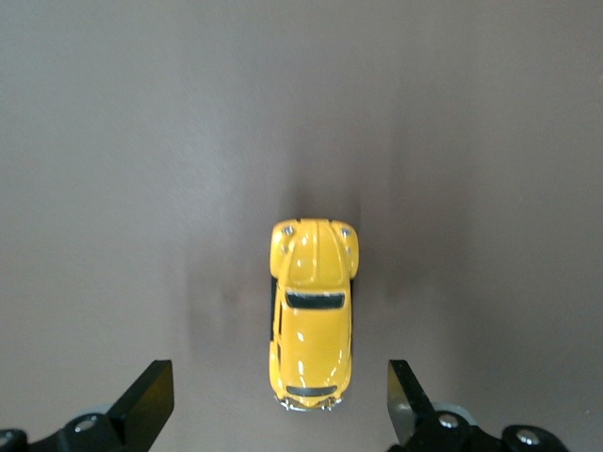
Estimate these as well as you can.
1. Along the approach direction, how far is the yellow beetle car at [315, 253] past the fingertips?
Around 13 millimeters forward.
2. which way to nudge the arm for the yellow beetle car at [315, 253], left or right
Looks like right.
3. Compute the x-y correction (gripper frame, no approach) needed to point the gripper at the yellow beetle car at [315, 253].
Go 15 millimeters right and 50 millimeters up.
